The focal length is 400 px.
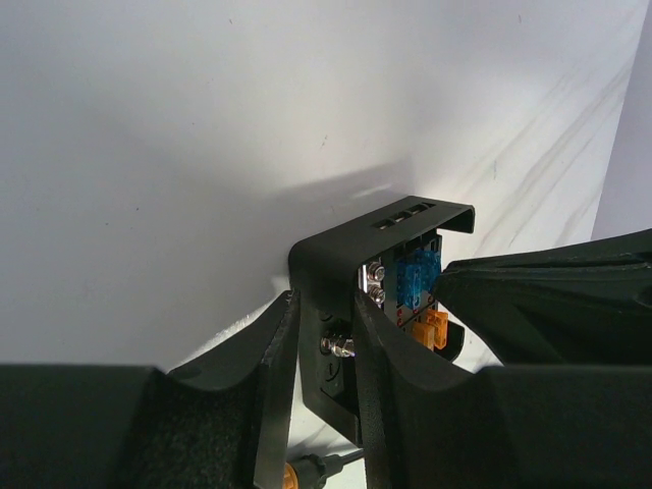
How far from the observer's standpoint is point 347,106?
0.156m

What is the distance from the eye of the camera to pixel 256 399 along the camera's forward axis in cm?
6.8

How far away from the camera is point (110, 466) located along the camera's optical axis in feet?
0.100

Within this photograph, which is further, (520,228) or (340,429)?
(520,228)

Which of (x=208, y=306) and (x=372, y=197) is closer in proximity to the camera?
(x=208, y=306)

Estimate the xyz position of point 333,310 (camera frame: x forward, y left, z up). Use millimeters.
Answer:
(145, -3, -23)

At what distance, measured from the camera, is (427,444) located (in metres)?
0.051

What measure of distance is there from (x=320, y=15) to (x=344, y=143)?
4.6 cm

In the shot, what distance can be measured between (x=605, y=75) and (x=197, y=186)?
0.451 metres

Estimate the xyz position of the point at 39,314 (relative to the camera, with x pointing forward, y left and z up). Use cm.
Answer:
(10.0, 7.3, -1.7)

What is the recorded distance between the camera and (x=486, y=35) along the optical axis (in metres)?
0.216

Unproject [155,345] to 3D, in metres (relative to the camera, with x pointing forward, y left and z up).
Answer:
(0.124, 0.053, -0.031)

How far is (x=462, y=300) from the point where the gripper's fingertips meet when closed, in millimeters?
59

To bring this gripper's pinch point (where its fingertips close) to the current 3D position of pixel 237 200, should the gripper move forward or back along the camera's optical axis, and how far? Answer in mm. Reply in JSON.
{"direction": "back", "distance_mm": 18}

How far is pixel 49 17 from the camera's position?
0.087m

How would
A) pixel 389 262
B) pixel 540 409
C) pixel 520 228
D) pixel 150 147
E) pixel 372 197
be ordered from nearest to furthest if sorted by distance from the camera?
pixel 540 409 → pixel 150 147 → pixel 389 262 → pixel 372 197 → pixel 520 228

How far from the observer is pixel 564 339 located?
0.129m

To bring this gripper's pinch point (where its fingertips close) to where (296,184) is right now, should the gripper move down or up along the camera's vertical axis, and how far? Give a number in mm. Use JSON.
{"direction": "up", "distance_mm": 41}

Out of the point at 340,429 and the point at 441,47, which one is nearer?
the point at 340,429

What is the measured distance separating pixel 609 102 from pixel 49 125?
524 millimetres

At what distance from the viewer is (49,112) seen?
91 mm

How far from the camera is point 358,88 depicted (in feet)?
0.518

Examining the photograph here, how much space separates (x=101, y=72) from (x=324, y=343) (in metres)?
0.116

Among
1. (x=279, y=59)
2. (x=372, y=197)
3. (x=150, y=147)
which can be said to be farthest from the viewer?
(x=372, y=197)

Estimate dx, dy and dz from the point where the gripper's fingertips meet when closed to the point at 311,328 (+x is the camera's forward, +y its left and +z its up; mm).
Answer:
(9, 0, -15)

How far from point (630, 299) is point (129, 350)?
0.144m

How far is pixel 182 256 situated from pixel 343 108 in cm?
8.3
